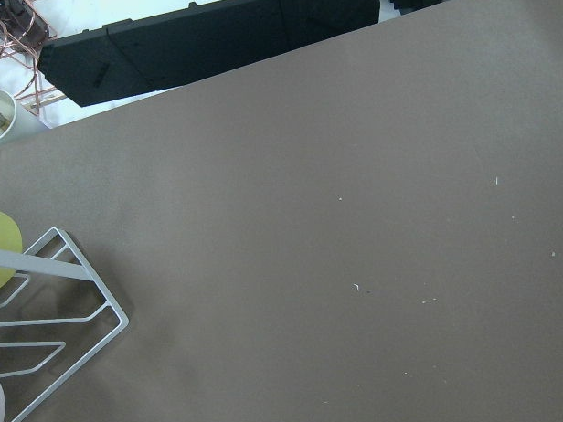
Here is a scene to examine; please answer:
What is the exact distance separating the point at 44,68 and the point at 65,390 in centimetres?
35.4

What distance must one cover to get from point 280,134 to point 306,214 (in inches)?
3.60

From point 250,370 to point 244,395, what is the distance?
23 mm

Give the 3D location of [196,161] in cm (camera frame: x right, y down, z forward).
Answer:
(-9.1, -5.3, 45.5)

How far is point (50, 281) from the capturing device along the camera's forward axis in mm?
445

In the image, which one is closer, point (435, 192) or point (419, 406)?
point (419, 406)

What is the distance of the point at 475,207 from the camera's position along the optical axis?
0.397 meters

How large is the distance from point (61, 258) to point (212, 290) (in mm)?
168

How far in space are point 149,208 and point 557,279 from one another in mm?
396

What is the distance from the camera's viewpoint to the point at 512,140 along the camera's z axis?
408 millimetres

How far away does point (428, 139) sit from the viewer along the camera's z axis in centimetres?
42.1

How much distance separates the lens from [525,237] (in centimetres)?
38.4

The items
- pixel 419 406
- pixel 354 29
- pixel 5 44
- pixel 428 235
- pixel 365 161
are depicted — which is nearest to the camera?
pixel 419 406

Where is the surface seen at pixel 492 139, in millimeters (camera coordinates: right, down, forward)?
(205, -70, 411)

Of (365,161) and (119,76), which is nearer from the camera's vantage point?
(365,161)

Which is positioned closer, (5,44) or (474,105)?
(474,105)

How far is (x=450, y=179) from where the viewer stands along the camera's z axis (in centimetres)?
40.8

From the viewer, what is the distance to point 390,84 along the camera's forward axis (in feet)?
1.451

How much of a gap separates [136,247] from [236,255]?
107mm

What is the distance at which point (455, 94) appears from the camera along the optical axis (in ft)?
1.405

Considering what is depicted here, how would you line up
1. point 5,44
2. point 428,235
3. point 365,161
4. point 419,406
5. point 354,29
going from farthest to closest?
point 5,44, point 354,29, point 365,161, point 428,235, point 419,406

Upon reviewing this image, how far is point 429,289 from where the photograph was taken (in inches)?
15.21

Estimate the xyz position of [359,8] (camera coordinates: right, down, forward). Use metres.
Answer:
(0.086, -0.223, 0.468)
